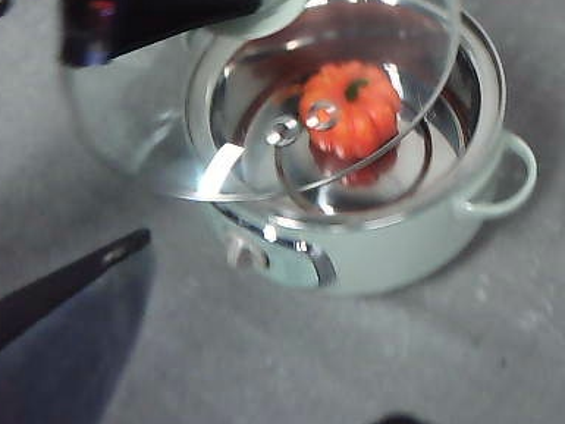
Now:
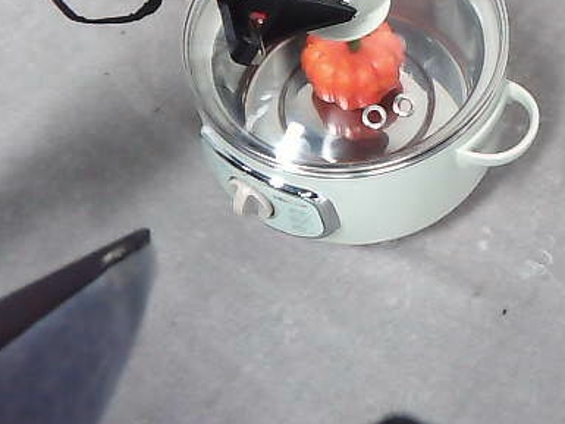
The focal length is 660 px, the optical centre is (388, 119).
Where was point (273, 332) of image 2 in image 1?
[267, 384]
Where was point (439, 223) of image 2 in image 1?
[437, 272]
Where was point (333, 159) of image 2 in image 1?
[329, 210]
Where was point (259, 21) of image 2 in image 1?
moved
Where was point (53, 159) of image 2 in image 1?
[50, 204]
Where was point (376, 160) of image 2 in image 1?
[373, 211]
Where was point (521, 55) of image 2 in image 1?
[519, 102]
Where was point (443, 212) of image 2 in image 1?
[441, 260]
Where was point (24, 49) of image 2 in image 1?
[25, 93]
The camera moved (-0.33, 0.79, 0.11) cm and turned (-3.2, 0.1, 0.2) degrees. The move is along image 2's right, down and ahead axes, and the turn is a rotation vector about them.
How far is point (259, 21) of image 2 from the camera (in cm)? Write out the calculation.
Same point in image 1: it moved, so can't triangulate
Depth: about 40.7 cm
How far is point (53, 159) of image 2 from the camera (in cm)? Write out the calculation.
Same point in image 1: (50, 204)
Lens distortion: small
With the camera's turn undone = (50, 204) rotated by (3.2, -0.1, -0.2) degrees = (51, 168)
Parallax in y = 168 - 159 = 9 px, too small to triangulate
Depth: about 59.4 cm
